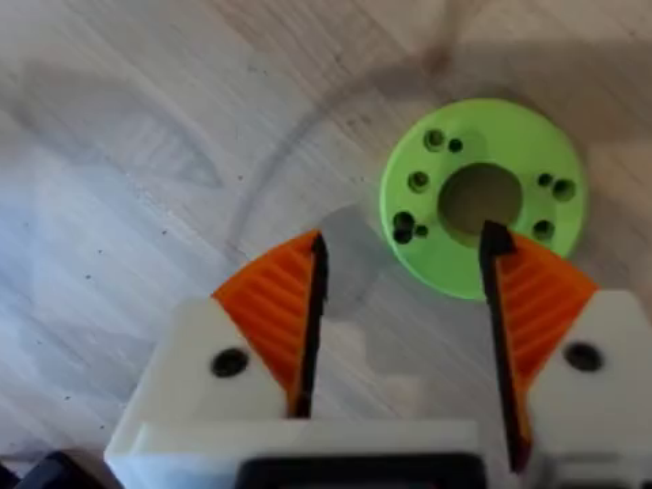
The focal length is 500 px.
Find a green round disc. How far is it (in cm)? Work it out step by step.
Location: (482, 147)
Endpoints: (388, 240), (571, 147)
Span in pixels = sqrt((571 - 388)^2 + (240 - 147)^2) = 205 px
True span: about 8.6 cm
Distance = focal length * true span / span in pixels = 500 * 8.6 / 205 = 21.0 cm
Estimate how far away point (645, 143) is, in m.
0.22
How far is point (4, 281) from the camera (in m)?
0.27
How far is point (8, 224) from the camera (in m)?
0.26
